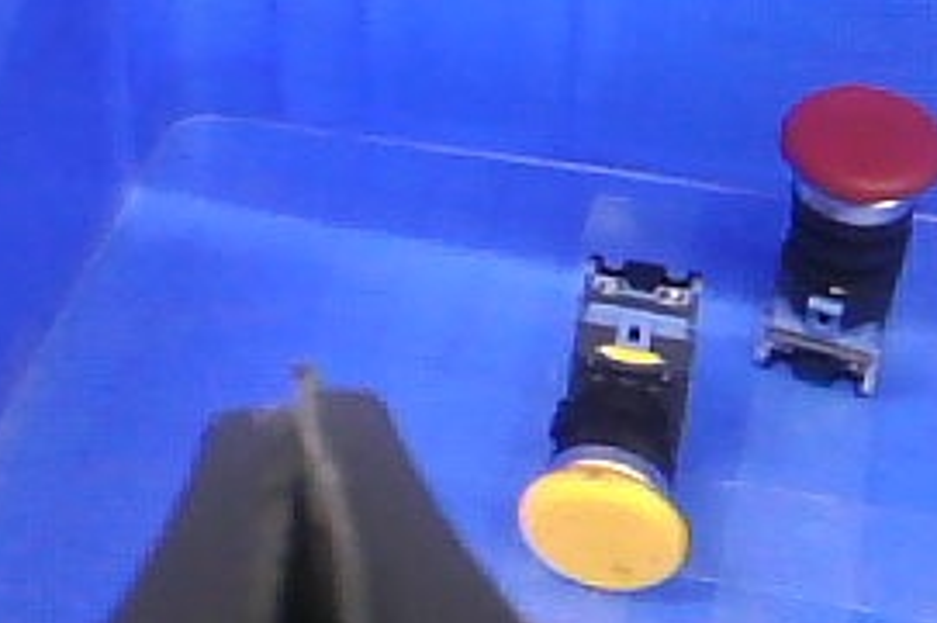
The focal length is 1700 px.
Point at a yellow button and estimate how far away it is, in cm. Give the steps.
Location: (603, 520)
Edge pixels: (522, 497), (686, 552)
Size in pixels = sqrt((686 - 522)^2 + (552 - 497)^2) = 173 px
Physical size: about 3.9 cm
Distance = focal length * physical size / size in pixels = 1700 * 3.9 / 173 = 38.3 cm
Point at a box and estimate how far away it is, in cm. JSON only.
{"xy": [288, 1], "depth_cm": 51.4}
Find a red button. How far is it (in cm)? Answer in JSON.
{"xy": [855, 140], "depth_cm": 41.2}
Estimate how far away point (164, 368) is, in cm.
46.9
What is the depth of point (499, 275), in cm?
48.7
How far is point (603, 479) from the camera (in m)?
0.392
